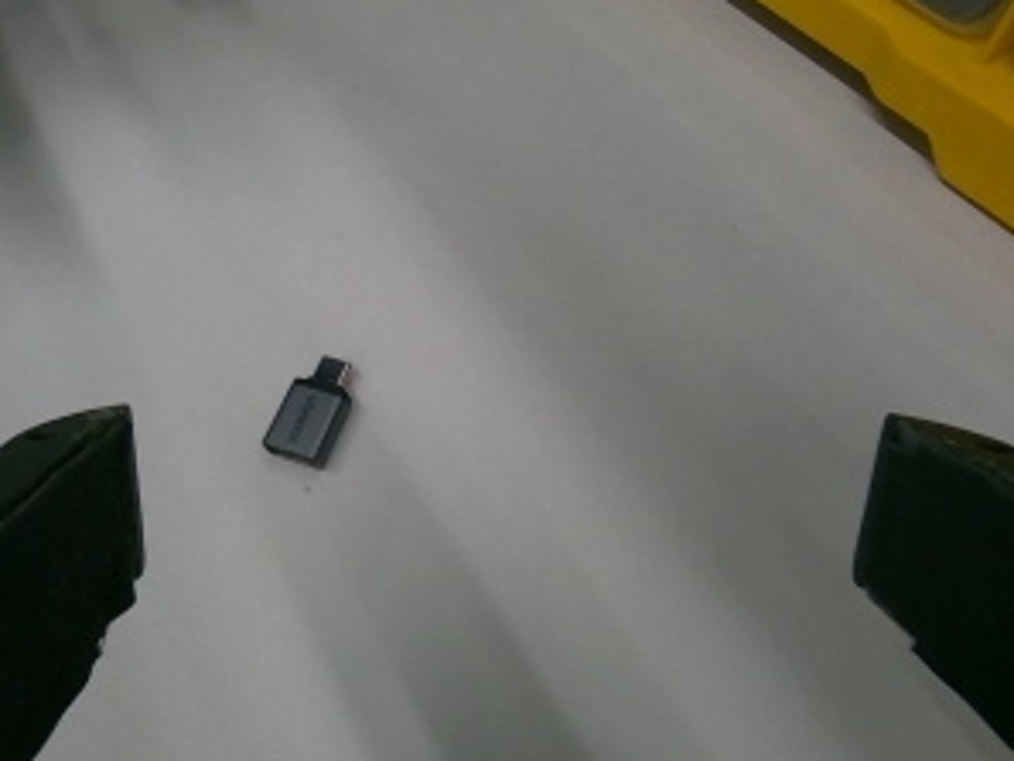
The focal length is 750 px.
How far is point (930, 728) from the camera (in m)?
0.137
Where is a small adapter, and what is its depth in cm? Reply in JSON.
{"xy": [315, 407], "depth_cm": 17.3}
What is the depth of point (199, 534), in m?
0.168
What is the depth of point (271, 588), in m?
0.161
